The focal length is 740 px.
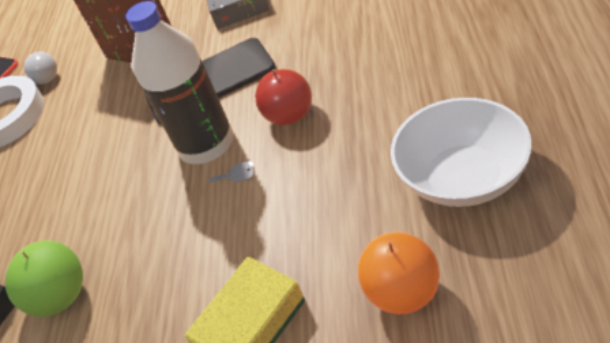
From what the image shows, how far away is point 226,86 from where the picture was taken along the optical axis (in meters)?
0.851

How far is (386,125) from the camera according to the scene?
0.757 meters

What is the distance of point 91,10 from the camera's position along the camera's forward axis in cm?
89.5

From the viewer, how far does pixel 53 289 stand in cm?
66.0

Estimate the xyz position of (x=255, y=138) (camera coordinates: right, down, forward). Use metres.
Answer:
(-0.054, -0.036, 0.793)

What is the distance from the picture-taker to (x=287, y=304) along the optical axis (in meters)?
0.620

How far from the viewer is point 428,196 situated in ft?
2.096

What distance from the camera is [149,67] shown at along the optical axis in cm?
69.5

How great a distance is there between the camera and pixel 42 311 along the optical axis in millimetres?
667

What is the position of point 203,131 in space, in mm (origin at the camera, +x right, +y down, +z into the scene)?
(-105, -41, 757)

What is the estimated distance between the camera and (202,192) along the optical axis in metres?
0.759
